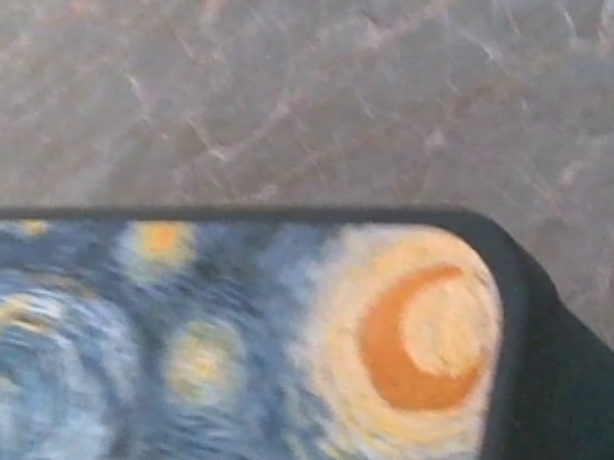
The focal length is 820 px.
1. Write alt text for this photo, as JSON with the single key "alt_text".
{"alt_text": "Close-up of a dark-edged object with a swirling blue night-sky painting and an orange crescent moon, against a grey stone-like surface."}
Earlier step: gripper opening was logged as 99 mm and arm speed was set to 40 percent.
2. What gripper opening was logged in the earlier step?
The gripper opening was logged as 99 mm.
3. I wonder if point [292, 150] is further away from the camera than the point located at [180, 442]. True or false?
True
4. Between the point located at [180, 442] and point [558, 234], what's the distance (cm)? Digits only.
10.1
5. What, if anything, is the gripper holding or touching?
Can't tell; no gripper is clearly visible.
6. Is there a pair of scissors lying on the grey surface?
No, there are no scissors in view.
